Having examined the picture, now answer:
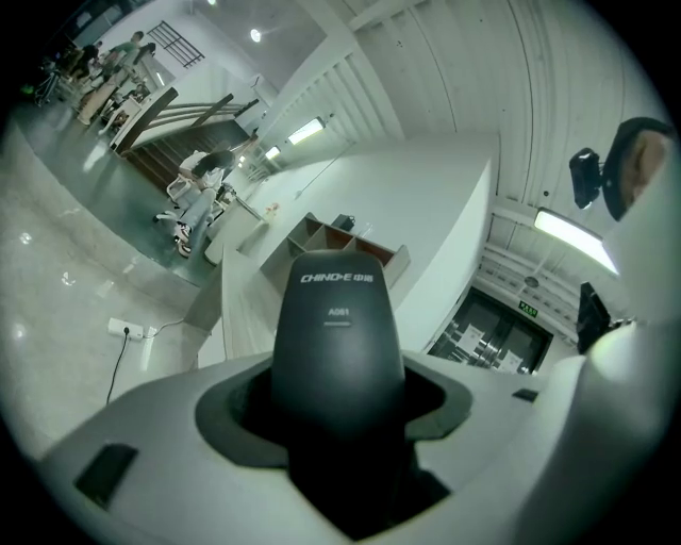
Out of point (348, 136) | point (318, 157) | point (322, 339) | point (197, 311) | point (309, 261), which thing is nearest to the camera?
point (322, 339)

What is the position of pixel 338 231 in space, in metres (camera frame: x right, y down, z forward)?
(-0.005, -0.232, 0.891)

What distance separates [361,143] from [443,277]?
223.3 cm

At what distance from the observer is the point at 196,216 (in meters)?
1.064

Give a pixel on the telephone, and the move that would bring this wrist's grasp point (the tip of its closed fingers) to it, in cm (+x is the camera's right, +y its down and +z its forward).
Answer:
(337, 342), offset (-0.9, -2.1, -3.9)

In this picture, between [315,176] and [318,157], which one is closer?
[315,176]

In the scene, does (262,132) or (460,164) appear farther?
(262,132)

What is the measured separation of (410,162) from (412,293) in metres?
1.141

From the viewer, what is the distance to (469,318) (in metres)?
2.477

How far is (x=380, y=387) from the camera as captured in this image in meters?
0.063

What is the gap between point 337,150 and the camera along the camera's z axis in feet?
7.570

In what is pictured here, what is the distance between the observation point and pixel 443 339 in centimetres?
255.1

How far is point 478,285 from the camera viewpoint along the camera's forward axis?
2541mm

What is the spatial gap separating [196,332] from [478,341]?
3.897 meters

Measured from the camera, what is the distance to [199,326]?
1044 millimetres

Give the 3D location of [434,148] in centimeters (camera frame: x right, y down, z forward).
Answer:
(81.5, -106.6, 105.6)

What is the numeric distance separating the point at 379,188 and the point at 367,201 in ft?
0.516

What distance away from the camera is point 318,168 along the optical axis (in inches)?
87.60
